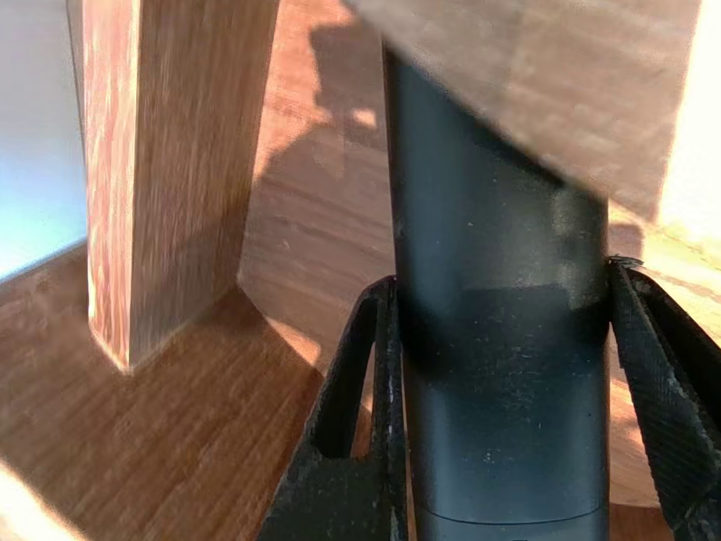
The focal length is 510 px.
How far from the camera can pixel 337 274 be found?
0.201 metres

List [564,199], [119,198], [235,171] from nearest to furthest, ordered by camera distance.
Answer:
[564,199]
[119,198]
[235,171]

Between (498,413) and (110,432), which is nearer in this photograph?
(498,413)

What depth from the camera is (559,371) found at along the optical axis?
96 millimetres

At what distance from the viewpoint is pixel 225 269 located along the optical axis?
0.660 feet

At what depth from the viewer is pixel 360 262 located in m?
0.196

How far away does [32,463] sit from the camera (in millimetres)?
136

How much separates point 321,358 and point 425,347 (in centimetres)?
12.3

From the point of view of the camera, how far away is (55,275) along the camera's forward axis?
0.540 ft

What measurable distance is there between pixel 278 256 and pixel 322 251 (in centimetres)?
1.9

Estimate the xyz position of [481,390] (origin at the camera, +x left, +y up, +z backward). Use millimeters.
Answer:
(-24, -24, -98)

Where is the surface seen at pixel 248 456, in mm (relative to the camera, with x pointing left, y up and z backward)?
(38, -63, -176)

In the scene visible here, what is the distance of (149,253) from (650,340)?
129 mm

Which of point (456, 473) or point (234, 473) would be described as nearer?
point (456, 473)

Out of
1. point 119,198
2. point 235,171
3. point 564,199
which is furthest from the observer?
point 235,171

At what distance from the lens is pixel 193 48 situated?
131mm

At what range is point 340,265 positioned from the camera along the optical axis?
0.651ft

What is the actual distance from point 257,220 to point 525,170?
0.431 ft

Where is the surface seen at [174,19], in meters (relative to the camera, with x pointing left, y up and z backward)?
(0.042, 0.057, -0.120)

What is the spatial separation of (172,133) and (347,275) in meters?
0.085

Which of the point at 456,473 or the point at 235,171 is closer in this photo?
the point at 456,473

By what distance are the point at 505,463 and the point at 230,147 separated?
0.128 m

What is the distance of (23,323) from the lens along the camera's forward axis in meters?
0.150
